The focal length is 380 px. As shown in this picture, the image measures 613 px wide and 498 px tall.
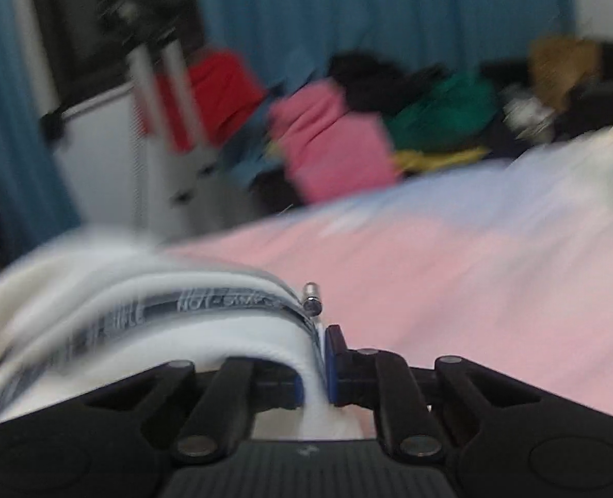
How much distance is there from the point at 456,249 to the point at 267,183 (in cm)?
88.2

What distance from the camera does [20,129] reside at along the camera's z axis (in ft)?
3.977

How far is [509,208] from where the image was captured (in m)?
0.355

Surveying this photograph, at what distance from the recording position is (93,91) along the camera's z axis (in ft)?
4.541

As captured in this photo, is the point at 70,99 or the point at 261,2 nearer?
the point at 261,2

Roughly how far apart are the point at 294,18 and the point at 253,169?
60.2 cm

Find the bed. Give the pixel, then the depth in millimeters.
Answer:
(484, 275), 291 millimeters

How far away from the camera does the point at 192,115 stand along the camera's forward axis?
1.055m

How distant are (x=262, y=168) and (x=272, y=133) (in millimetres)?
123

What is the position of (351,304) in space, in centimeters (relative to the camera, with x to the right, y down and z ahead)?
(3.5, 4.4, 30.2)

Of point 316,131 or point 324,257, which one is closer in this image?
point 324,257

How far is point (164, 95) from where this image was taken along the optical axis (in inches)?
40.75

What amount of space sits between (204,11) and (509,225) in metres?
1.269

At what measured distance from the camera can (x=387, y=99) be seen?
1.094 m

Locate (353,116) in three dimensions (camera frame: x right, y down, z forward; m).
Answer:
(0.146, -0.414, 1.144)

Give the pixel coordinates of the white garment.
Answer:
[46, 317]

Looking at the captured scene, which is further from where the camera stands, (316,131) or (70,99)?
(70,99)

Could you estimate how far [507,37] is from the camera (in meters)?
1.332

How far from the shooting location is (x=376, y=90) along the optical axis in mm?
1117
